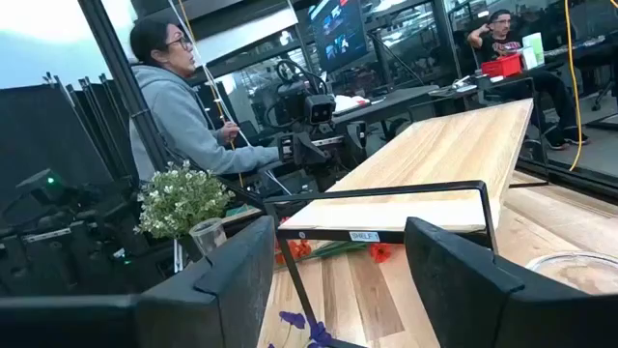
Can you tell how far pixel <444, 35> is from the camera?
3778 mm
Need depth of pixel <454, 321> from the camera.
76 mm
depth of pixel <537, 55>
2243 mm
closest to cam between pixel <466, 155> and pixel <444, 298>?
pixel <444, 298>
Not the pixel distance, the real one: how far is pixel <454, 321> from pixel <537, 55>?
2825 mm
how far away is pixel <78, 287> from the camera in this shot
774 mm
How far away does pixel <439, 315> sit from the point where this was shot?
83 mm
